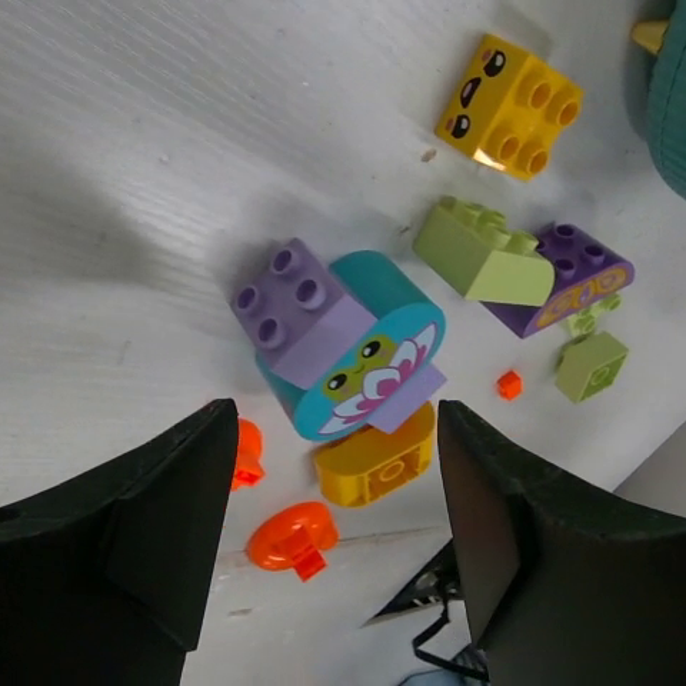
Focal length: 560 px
Q1. In a Cartesian frame with y pointing up over the image, would subtracting the y of the lime green rounded brick at (489, 263) from the y of the yellow square brick at (509, 110) give a negative or positive number?
A1. positive

Q2. A speaker who always confuses left and right asks for 'the right one' of the lime green rounded brick at (489, 263) and the purple brick at (302, 320) in this picture. Which do they actually want, the purple brick at (302, 320) or the lime green rounded brick at (489, 263)?
A2. the purple brick

Q3. If the picture were mirrored horizontally, on which side of the purple brick at (302, 320) would the yellow square brick at (509, 110) show up, right or left?
A3. left

Q4. Does a rightward nudge carry the lime green rounded brick at (489, 263) toward the centre or away from the centre of the image?
A4. away from the centre

